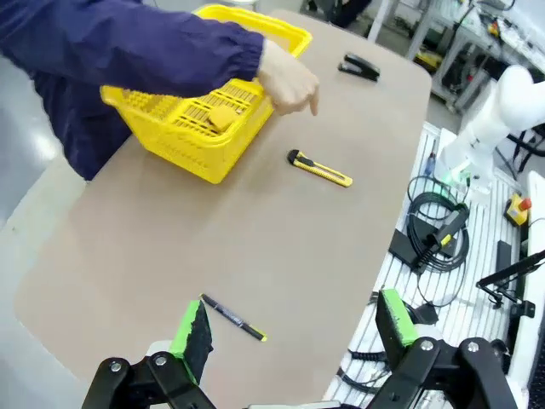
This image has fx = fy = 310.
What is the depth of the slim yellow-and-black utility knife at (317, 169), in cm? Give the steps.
Real size: about 14.3 cm
Edges: (287, 153), (348, 186)
Size in the image = sqrt((348 - 287)^2 + (186 - 153)^2) = 69 px
Depth = focal length * real size / size in the image = 310 * 14.3 / 69 = 64.2 cm
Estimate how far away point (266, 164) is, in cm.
63.0
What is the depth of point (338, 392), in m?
0.573
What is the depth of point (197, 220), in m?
0.561
